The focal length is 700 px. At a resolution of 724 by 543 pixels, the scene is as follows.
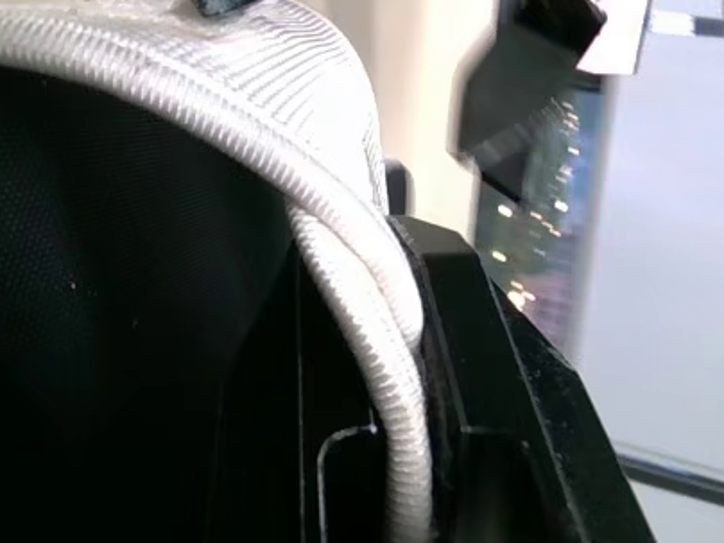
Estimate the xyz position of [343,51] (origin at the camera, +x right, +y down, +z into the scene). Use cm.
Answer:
(-0.3, -3.1, 9.6)

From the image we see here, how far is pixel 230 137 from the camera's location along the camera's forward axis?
6.2 cm

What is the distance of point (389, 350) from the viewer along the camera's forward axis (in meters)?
0.063

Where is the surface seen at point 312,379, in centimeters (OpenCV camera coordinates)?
(-0.4, 0.9, 6.3)

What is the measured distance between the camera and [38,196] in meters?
0.083

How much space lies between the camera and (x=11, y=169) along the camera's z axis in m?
0.080

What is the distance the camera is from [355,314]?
63 mm

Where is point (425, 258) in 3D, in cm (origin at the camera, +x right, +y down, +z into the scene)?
(0.6, -0.1, 7.2)

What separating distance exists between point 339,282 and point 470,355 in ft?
0.043

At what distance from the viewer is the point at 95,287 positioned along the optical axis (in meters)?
0.090

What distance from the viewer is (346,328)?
63 mm

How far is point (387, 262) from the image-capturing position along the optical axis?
0.066 metres

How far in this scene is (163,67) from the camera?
0.062m

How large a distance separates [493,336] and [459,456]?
12 mm
